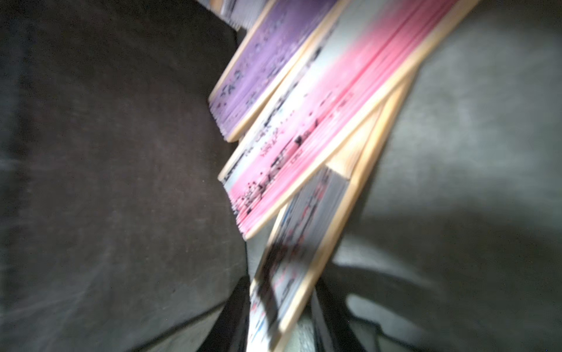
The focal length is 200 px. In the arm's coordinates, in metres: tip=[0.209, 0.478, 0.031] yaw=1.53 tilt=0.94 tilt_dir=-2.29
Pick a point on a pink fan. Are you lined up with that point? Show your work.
Pink fan: at (303, 137)
Spot straight below the gripper: (280, 286)
Offset right in the image: about 0.022 m
Offset up in the image: about 0.063 m
Image right, in the arm's axes = (cos(yaw), sin(yaw)) = (cos(1.53), sin(1.53)) = (0.041, 0.999)
Image up, in the arm's axes = (-sin(yaw), cos(yaw)) = (-0.999, 0.041)
Move = offset right * image right + offset up * image up = 0.022 * (0.041, 0.999) + 0.063 * (-0.999, 0.041) = (-0.062, 0.025) m
Goal = tip + move = (0.209, 0.478) + (-0.062, 0.025) = (0.147, 0.503) m
Distance to move = sqrt((-0.062)^2 + 0.025^2) = 0.067 m
Lined up (within 0.02 m)? 0.067 >= 0.02, so no
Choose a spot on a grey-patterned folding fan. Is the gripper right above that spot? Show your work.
Grey-patterned folding fan: at (300, 253)
Spot straight below the gripper: (280, 286)
Offset right in the image: about 0.013 m
Offset up in the image: about 0.018 m
Image right, in the arm's axes = (cos(yaw), sin(yaw)) = (cos(1.53), sin(1.53)) = (0.041, 0.999)
Image up, in the arm's axes = (-sin(yaw), cos(yaw)) = (-0.999, 0.041)
Move = offset right * image right + offset up * image up = 0.013 * (0.041, 0.999) + 0.018 * (-0.999, 0.041) = (-0.017, 0.014) m
Goal = tip + move = (0.209, 0.478) + (-0.017, 0.014) = (0.192, 0.492) m
Distance to move = sqrt((-0.017)^2 + 0.014^2) = 0.022 m
Lined up (within 0.02 m)? 0.022 >= 0.02, so no
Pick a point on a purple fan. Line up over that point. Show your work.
Purple fan: at (261, 69)
Spot straight below the gripper: (280, 286)
Offset right in the image: about 0.001 m
Offset up in the image: about 0.095 m
Image right, in the arm's axes = (cos(yaw), sin(yaw)) = (cos(1.53), sin(1.53)) = (0.041, 0.999)
Image up, in the arm's axes = (-sin(yaw), cos(yaw)) = (-0.999, 0.041)
Move = offset right * image right + offset up * image up = 0.001 * (0.041, 0.999) + 0.095 * (-0.999, 0.041) = (-0.095, 0.005) m
Goal = tip + move = (0.209, 0.478) + (-0.095, 0.005) = (0.114, 0.483) m
Distance to move = sqrt((-0.095)^2 + 0.005^2) = 0.095 m
Lined up before moving (within 0.02 m)? 0.095 >= 0.02, so no
